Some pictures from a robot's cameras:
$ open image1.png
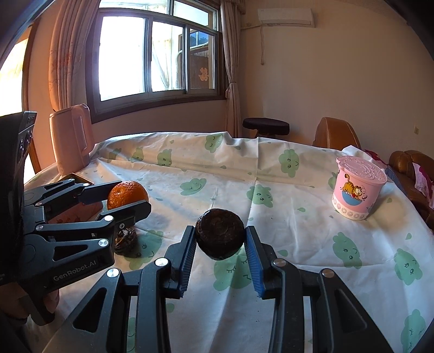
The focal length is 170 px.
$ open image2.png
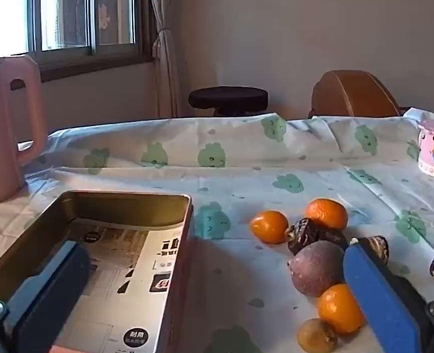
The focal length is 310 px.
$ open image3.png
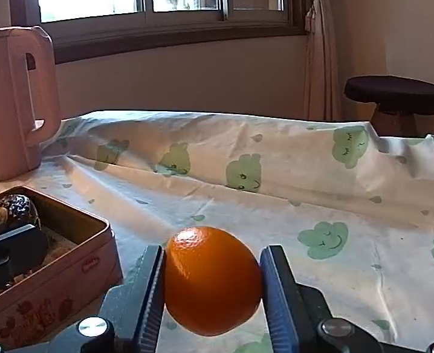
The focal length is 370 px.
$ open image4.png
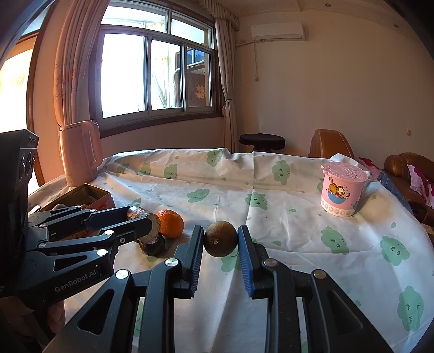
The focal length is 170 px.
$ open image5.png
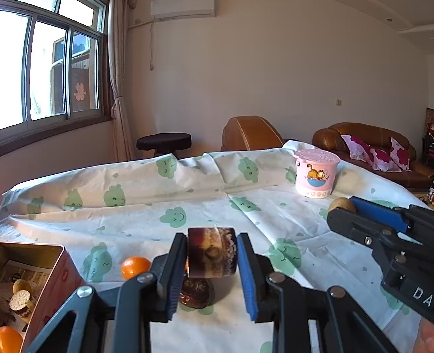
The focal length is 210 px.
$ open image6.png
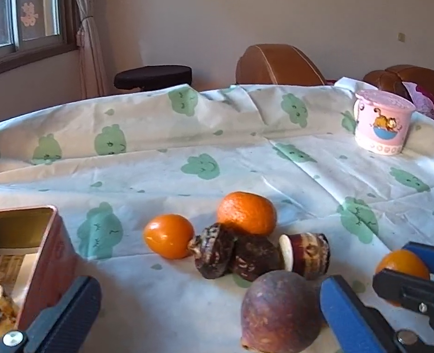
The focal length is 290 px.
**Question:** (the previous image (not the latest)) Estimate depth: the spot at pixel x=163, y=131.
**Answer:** 250.1 centimeters

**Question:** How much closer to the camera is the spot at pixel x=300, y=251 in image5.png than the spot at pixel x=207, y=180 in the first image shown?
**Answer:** 9.4 centimeters

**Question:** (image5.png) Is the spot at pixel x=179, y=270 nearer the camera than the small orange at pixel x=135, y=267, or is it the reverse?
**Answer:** the spot at pixel x=179, y=270

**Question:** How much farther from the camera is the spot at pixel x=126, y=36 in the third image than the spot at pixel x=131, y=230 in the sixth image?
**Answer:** 115.0 centimeters

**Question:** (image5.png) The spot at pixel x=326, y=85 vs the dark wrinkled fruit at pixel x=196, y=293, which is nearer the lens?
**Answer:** the dark wrinkled fruit at pixel x=196, y=293

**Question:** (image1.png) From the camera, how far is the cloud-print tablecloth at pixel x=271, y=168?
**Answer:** 32.5 centimeters

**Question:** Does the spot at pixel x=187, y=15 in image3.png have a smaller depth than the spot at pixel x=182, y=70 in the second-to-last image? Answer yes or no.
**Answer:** yes

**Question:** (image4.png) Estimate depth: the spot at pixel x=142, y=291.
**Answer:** 6.2 centimeters

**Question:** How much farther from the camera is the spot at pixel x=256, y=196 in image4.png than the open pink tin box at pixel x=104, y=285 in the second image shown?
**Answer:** 9.2 centimeters

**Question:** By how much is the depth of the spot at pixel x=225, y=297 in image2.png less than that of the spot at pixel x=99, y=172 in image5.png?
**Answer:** 13.5 centimeters

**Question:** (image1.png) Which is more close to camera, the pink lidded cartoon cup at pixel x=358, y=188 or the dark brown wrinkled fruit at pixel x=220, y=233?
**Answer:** the dark brown wrinkled fruit

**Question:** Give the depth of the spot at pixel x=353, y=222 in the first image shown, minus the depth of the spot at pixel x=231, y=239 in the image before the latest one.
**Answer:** 9.1 centimeters

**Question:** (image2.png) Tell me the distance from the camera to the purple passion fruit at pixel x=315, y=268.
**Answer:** 22.1 centimeters

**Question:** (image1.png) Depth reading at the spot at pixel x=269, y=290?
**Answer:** 6.3 centimeters

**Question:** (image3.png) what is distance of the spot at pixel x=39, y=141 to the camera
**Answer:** 48.9 centimeters

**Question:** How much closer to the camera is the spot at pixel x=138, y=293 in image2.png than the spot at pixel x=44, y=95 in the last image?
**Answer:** 135.8 centimeters

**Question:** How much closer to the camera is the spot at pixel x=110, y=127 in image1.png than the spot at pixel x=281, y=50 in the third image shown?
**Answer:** 107.3 centimeters

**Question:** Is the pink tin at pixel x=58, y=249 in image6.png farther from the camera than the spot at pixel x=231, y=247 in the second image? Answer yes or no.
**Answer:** no

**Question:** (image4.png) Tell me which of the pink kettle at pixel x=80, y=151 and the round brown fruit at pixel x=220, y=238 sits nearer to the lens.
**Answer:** the round brown fruit

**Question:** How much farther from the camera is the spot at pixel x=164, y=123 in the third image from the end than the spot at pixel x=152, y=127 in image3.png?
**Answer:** 105.3 centimeters

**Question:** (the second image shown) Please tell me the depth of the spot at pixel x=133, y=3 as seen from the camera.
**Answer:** 205.6 centimeters

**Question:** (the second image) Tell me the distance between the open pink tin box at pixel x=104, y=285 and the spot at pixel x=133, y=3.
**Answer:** 237.4 centimeters

